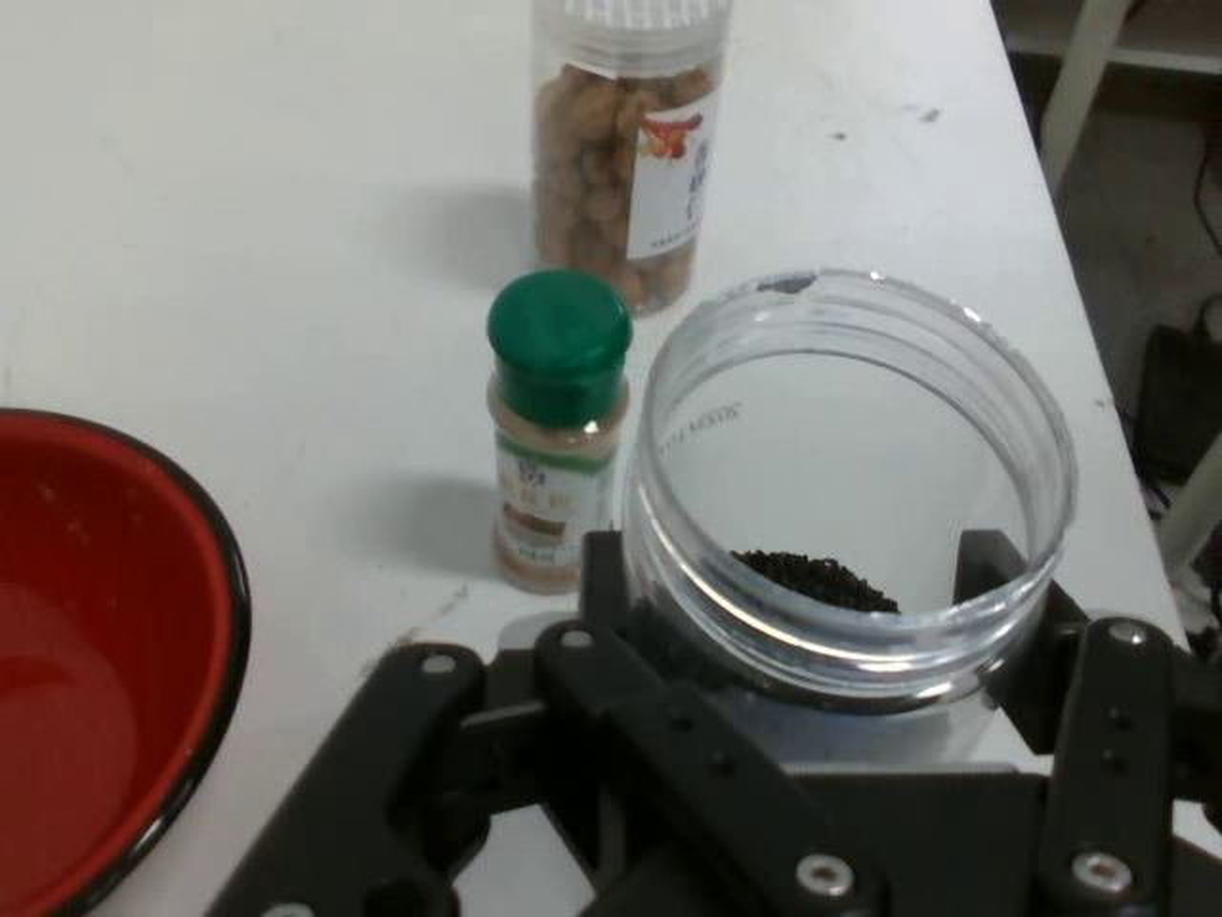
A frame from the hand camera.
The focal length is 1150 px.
Query: Verify: width of the green-capped jar > 60 mm? Return JSON.
Result: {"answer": false}
Query: Straight-line distance, the red bowl near (125, 600) to the green-capped jar near (558, 323) (mm)? Return JSON.
Result: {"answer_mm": 145}
Query: How far away does the red bowl sit from the point where this was shot (mm)? Return JSON.
Result: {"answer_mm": 319}
